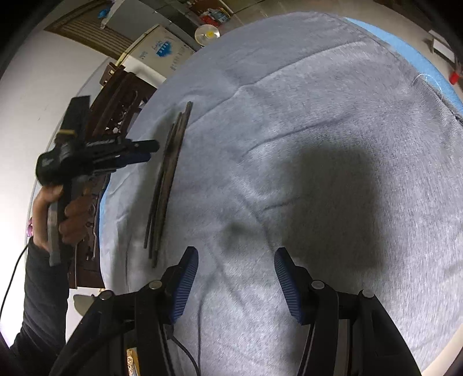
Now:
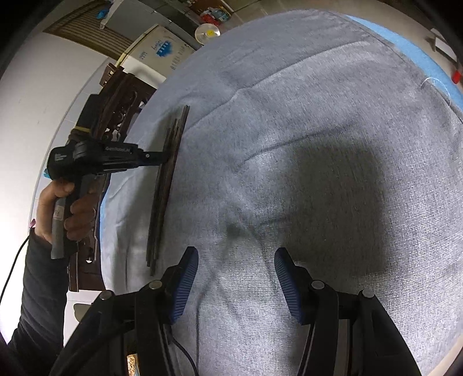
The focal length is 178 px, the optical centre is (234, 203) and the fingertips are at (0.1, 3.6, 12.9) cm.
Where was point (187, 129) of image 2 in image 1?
[191, 124]
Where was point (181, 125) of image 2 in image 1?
[185, 121]
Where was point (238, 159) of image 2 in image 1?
[242, 149]
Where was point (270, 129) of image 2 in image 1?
[272, 121]
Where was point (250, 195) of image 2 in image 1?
[253, 182]
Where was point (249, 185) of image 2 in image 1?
[253, 173]
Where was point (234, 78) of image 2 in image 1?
[237, 76]
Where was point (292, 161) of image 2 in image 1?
[293, 150]
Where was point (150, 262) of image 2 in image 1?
[151, 254]
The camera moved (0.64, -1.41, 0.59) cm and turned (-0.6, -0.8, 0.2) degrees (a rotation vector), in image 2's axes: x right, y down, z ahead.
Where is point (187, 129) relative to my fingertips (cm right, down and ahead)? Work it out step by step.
In image 1: (191, 124)
Lens distortion: small
Corrected for the turn = (191, 124) rotated by (0.6, 0.8, -0.2) degrees = (193, 122)
Disparity in y = 122 - 129 = -7 px, too small to triangulate
Depth ≈ 26.0 cm
Right of the camera ≈ -7.4 cm
Down from the camera ≈ -11.8 cm
Offset = (right, down, depth) - fingertips = (-7.4, -11.8, 26.0) - (0.1, 3.6, 12.9) = (-7.5, -15.4, 13.1) cm
Between the fingers? no
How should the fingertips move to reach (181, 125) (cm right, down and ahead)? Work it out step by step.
In image 1: (185, 121)
Lens distortion: too large to triangulate
Depth ≈ 27.2 cm
Right of the camera ≈ -8.9 cm
Down from the camera ≈ -13.2 cm
Offset = (right, down, depth) - fingertips = (-8.9, -13.2, 27.2) - (0.1, 3.6, 12.9) = (-9.0, -16.8, 14.3) cm
Between the fingers? no
